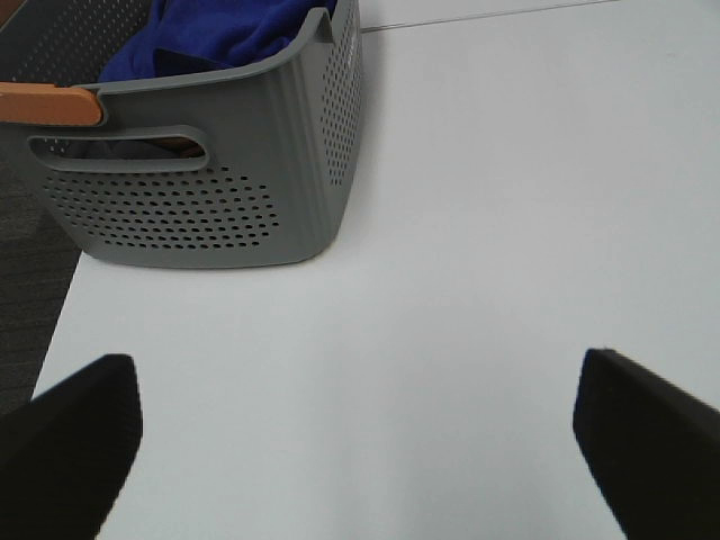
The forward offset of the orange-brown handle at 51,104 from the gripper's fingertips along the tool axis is 23 cm.
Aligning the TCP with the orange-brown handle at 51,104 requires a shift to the left.
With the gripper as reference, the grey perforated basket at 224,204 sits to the left.
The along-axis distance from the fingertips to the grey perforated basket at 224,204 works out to 28 cm.
